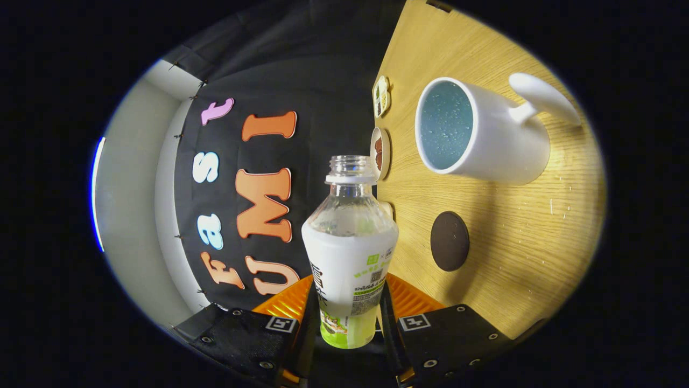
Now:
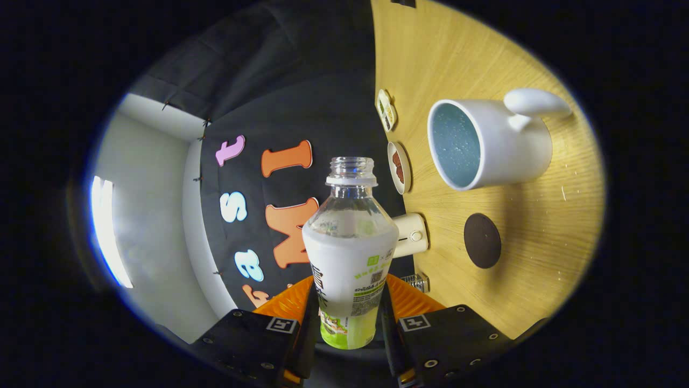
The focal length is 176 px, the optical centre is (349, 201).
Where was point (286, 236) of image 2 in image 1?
[252, 204]
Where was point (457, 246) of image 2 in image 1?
[422, 243]
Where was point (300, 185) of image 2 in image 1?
[276, 154]
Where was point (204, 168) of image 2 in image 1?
[187, 126]
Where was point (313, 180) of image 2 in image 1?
[290, 150]
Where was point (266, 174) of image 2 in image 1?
[245, 138]
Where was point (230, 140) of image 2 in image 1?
[219, 101]
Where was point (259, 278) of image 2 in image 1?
[219, 246]
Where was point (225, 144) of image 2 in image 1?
[213, 105]
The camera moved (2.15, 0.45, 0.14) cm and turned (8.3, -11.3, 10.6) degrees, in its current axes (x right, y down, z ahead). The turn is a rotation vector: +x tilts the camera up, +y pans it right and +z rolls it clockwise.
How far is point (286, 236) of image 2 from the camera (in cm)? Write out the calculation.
Same point in image 1: (252, 204)
Lens distortion: too large to triangulate
Estimated depth: about 75.3 cm
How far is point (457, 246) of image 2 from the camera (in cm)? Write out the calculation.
Same point in image 1: (422, 243)
Lens distortion: too large to triangulate
Estimated depth: about 27.5 cm
